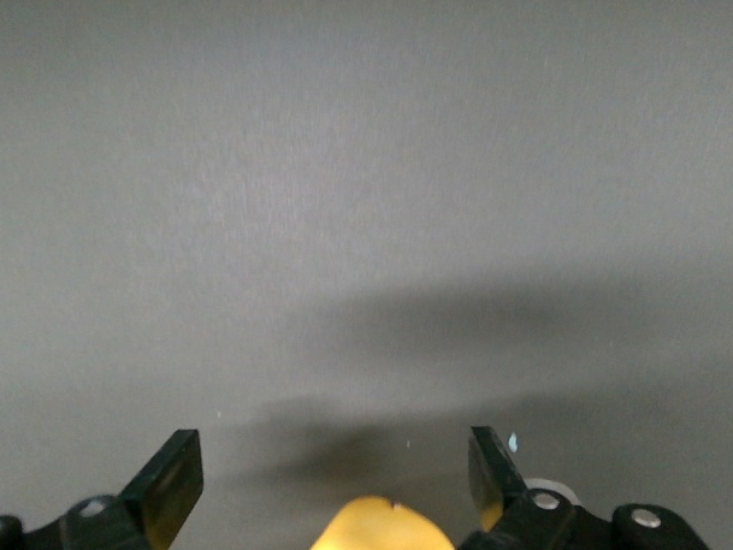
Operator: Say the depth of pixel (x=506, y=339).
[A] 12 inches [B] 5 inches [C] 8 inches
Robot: [C] 8 inches
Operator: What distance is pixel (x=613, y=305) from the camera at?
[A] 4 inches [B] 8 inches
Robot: [B] 8 inches
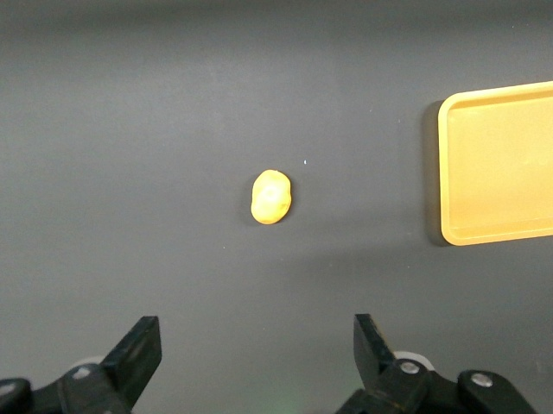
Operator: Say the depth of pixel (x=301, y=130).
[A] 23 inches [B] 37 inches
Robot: [A] 23 inches
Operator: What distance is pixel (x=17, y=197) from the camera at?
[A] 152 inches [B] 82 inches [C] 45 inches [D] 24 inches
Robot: [D] 24 inches
